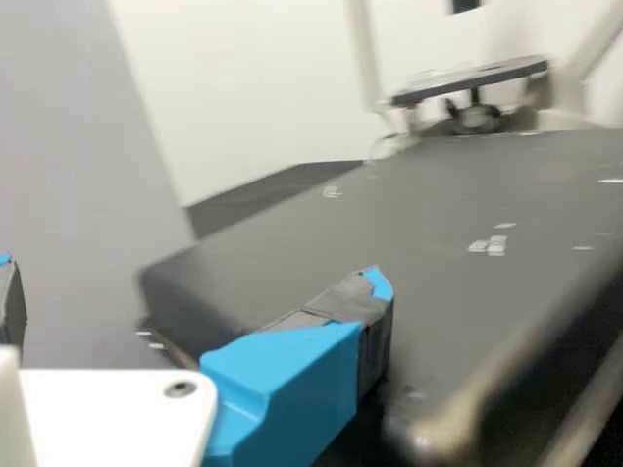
camera to the spot at pixel (170, 81) distance pls
Options: 515mm | 1052mm
=> 1052mm
camera to the spot at pixel (315, 138) distance pls
Options: 485mm | 1166mm | 752mm
=> 1166mm
camera to the spot at pixel (115, 277) distance pls
Options: 126mm | 207mm | 558mm | 340mm
=> 340mm
camera to the spot at pixel (217, 29) distance pls
Options: 522mm | 246mm | 1109mm | 116mm
=> 1109mm
camera to the spot at pixel (50, 103) distance pls
Options: 303mm | 66mm | 646mm | 142mm
=> 303mm
camera to the spot at pixel (250, 16) distance pls
Options: 1653mm | 1157mm | 2360mm | 3370mm
=> 1157mm
